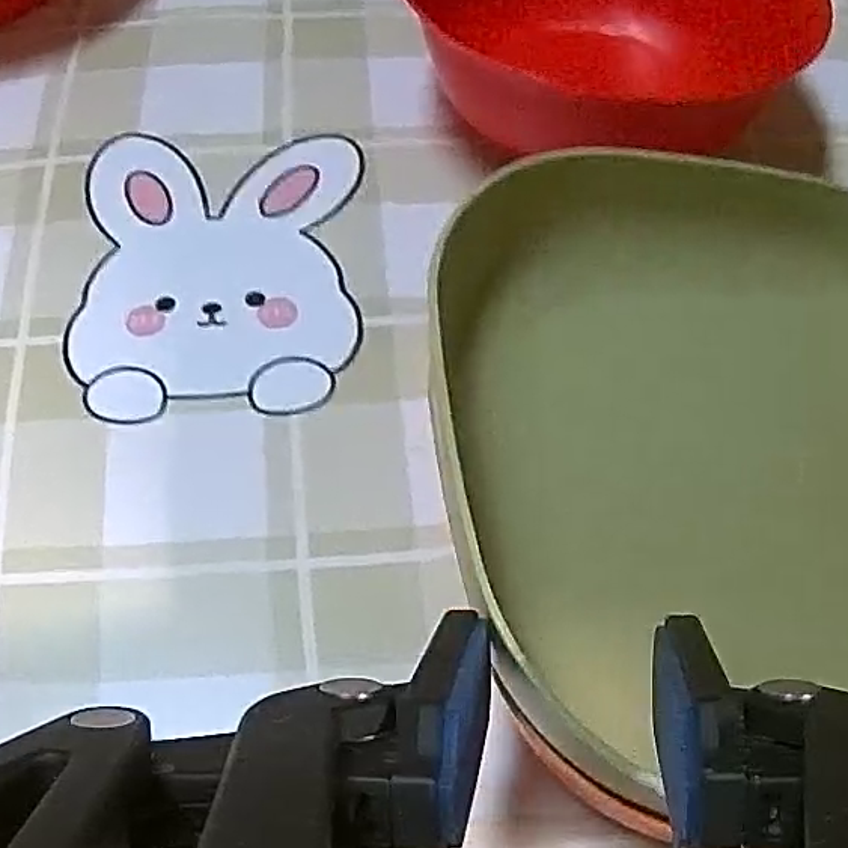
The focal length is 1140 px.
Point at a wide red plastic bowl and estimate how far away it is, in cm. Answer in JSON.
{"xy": [588, 3], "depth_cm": 32.3}
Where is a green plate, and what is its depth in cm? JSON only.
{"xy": [722, 390], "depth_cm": 22.2}
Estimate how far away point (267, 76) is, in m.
0.306
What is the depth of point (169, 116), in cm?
29.2
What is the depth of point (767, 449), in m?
0.218
